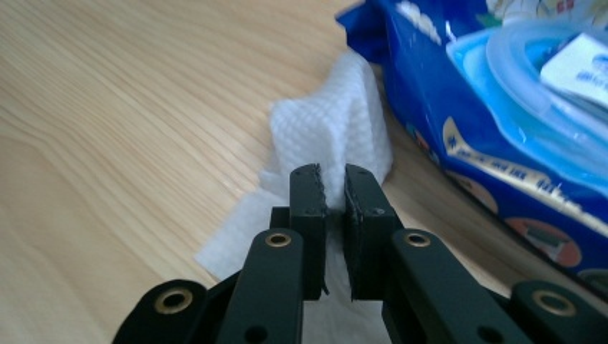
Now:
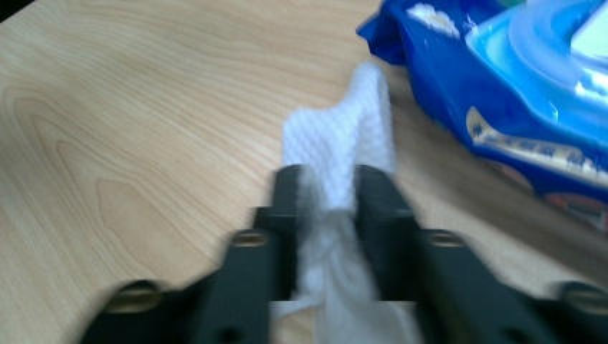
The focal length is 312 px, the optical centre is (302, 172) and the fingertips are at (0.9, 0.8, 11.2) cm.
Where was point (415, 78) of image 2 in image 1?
[395, 78]
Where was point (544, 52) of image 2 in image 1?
[518, 76]
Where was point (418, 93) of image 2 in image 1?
[394, 95]
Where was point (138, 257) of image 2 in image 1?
[27, 238]
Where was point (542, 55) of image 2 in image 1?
[517, 79]
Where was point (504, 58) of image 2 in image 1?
[479, 74]
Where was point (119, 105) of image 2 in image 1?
[37, 48]
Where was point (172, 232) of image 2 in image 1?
[85, 212]
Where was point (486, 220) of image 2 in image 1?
[443, 237]
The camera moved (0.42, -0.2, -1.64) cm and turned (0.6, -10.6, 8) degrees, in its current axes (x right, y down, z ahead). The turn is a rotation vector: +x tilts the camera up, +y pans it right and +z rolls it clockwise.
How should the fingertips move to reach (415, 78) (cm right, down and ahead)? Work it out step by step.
Match in image 1: (395, 78)
Lens distortion: small
Corrected for the turn = (395, 78) rotated by (-0.6, 10.6, -8) degrees = (446, 58)
Disparity in x = 446 - 415 = 31 px
Pixels from centre = 446 - 302 = 144 px
Depth = (focal length * move right - pixels from centre * move ahead) / disparity = (312 * 0.42 - 144 * (-1.64)) / 31 = (131.04 - (-236.16)) / 31 = 367.2 / 31 = 11.8 cm
Right of the camera = (x - centre x) * depth / focal length = (415 - 302) * 11.8 / 312 = 4.3 cm
Down from the camera = (y - centre y) * depth / focal length = (78 - 172) * 11.8 / 312 = -3.6 cm
From the fingertips = (right, down, depth) - fingertips = (4.3, -3.6, 11.8) - (0.9, 0.8, 11.2) = (3.4, -4.4, 0.6) cm
Is that point where the fingertips would close? no
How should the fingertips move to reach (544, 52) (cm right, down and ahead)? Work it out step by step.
Match in image 1: (518, 76)
Lens distortion: small
Corrected for the turn = (518, 76) rotated by (-0.6, 10.6, -8) degrees = (597, 26)
Disparity in x = 597 - 544 = 53 px
Pixels from centre = 597 - 302 = 295 px
Depth = (focal length * move right - pixels from centre * move ahead) / disparity = (312 * 0.42 - 295 * (-1.64)) / 53 = (131.04 - (-483.8)) / 53 = 614.84 / 53 = 11.6 cm
Right of the camera = (x - centre x) * depth / focal length = (544 - 302) * 11.6 / 312 = 9.0 cm
Down from the camera = (y - centre y) * depth / focal length = (52 - 172) * 11.6 / 312 = -4.5 cm
From the fingertips = (right, down, depth) - fingertips = (9.0, -4.5, 11.6) - (0.9, 0.8, 11.2) = (8.1, -5.3, 0.4) cm
Is that point where the fingertips would close? no
